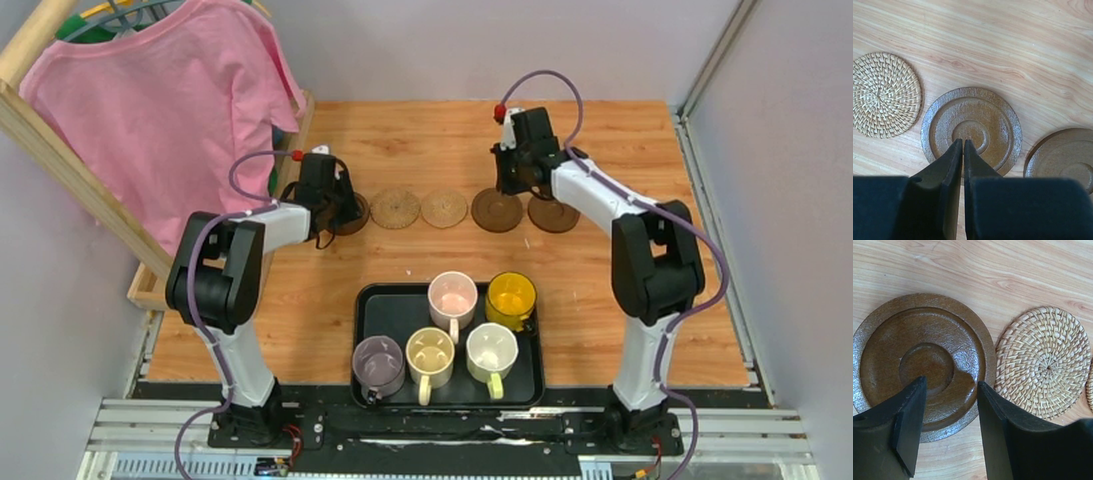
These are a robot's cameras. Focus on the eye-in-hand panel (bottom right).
Operator: what's the side-to-side gap from the fingers to the dark brown coaster @ (920, 362)
Robot: Left: 2.3 centimeters
